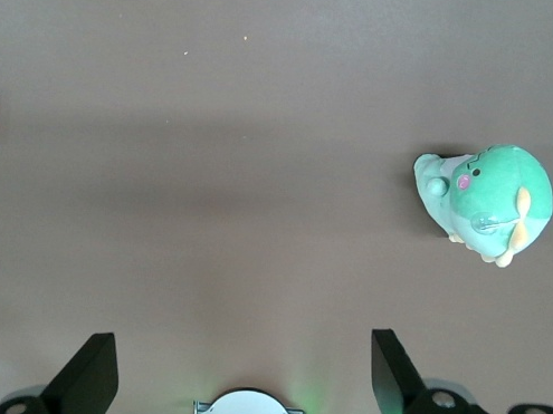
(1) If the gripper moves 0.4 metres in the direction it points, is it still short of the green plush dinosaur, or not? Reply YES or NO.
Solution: NO
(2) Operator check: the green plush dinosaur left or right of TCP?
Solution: right
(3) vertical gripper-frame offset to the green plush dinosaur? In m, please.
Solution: up by 0.007 metres
